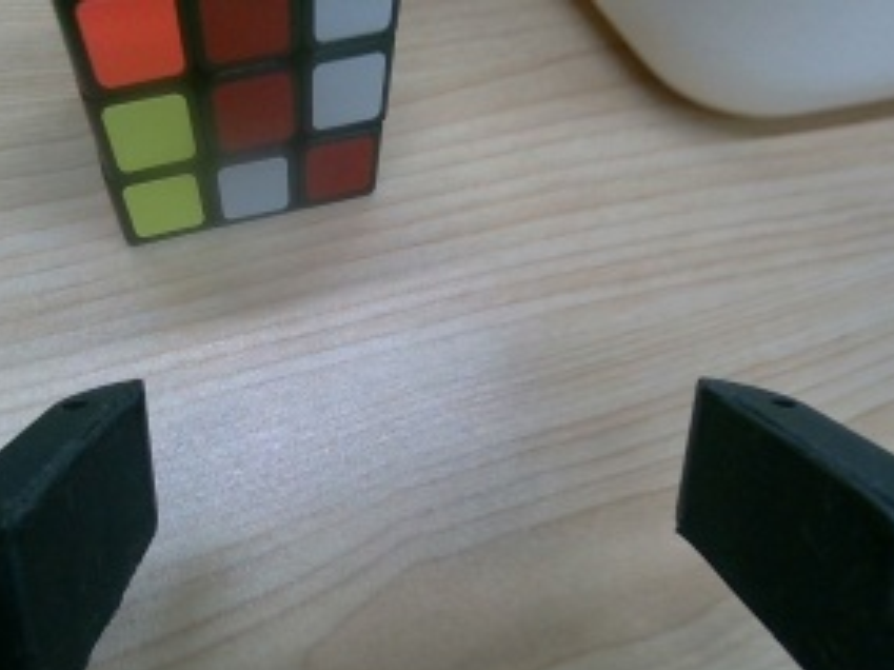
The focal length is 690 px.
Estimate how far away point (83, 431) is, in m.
0.076
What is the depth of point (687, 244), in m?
0.153
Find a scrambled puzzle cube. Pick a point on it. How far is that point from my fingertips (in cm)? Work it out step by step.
Where the fingertips would meet: pixel (409, 425), depth ≈ 11.4 cm
Scrambled puzzle cube: pixel (232, 86), depth ≈ 11.9 cm
Forward = object depth − fingertip depth = 11.9 − 11.4 = 0.5 cm
Right of the fingertips ≈ -3.0 cm
Down from the fingertips ≈ -5.8 cm
Total distance = √(forward² + right² + down²) = √(0.5² + (-3.0)² + (-5.8)²) = 6.5 cm
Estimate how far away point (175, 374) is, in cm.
13.0
